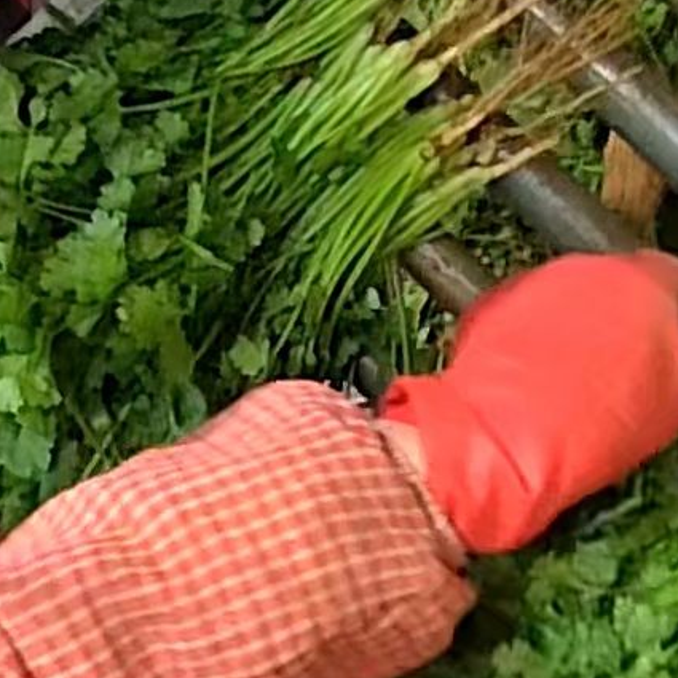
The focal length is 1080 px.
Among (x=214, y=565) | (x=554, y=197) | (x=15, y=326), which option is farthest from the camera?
(x=554, y=197)

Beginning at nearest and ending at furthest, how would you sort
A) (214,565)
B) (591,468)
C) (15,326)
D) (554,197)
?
1. (214,565)
2. (591,468)
3. (15,326)
4. (554,197)

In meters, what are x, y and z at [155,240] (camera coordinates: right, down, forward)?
(-0.064, -0.035, 0.375)

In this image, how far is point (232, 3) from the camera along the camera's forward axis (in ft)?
1.268

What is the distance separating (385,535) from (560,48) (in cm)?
21.3

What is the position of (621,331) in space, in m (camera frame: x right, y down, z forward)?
(0.087, -0.002, 0.335)

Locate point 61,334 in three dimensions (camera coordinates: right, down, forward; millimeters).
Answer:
(-98, -2, 377)

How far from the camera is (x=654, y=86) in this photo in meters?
0.411

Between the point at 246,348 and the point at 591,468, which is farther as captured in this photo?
the point at 246,348

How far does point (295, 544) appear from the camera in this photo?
0.921ft

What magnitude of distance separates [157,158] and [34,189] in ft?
0.143

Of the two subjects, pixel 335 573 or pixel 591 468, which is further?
pixel 591 468

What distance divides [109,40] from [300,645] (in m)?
0.222

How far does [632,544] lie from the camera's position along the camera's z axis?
0.363 m

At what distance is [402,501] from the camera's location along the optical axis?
0.295 m

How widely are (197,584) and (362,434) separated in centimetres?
6.4

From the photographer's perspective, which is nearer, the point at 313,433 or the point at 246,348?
the point at 313,433

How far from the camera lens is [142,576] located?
0.276 meters

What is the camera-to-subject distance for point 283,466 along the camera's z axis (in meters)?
0.290

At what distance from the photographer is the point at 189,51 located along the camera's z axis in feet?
1.253

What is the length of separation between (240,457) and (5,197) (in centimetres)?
13.9

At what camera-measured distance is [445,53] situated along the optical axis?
0.381 metres

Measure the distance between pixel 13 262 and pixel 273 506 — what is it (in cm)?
13.4
